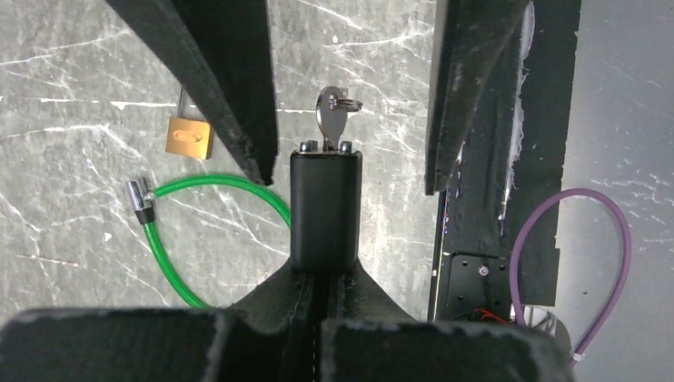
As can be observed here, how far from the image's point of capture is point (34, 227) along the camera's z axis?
0.562 metres

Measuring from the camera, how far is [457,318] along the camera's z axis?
0.439 meters

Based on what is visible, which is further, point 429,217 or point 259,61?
point 429,217

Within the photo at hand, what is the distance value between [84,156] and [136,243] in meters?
0.139

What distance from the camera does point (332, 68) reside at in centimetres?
46.2

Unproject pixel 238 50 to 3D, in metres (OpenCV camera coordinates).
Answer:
(-0.020, -0.028, 0.080)

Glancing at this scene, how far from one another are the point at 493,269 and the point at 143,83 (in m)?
0.490

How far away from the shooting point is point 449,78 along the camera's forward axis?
0.070 metres

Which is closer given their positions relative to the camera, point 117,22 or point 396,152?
point 396,152

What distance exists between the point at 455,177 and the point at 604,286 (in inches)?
7.79

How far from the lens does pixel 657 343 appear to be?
0.405 meters

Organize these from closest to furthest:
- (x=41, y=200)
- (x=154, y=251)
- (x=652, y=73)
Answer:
1. (x=652, y=73)
2. (x=154, y=251)
3. (x=41, y=200)

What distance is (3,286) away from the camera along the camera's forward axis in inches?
22.83

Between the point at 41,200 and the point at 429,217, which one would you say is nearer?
the point at 429,217

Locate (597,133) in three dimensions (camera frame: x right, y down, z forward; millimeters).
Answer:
(275, -61, 405)

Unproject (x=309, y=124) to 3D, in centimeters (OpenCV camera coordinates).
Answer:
(-3.3, -8.0, 47.2)

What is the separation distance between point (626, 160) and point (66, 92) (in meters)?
0.691

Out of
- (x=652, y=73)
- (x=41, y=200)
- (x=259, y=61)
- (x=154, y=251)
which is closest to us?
(x=259, y=61)

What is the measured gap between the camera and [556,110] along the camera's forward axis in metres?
0.411

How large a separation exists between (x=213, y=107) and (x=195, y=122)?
17.09 inches

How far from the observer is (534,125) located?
41.7cm

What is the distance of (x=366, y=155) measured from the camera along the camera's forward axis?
0.460 meters

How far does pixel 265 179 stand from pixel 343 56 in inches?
15.27
